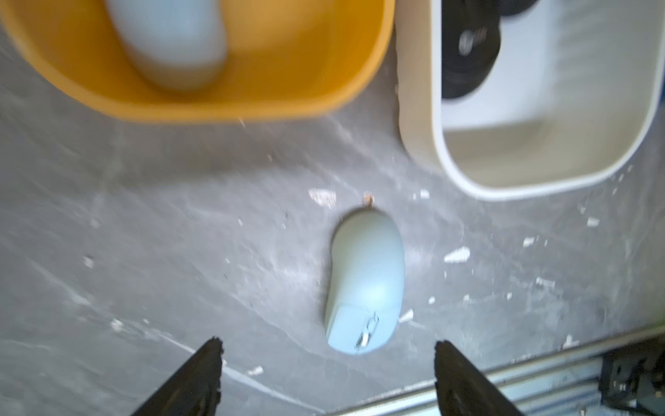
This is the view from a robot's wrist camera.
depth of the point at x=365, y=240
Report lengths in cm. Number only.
19.2
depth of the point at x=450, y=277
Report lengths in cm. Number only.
24.4
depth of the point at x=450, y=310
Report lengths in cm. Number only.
25.2
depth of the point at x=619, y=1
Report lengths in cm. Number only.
17.7
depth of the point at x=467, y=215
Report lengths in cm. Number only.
23.5
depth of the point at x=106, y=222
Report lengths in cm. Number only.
17.0
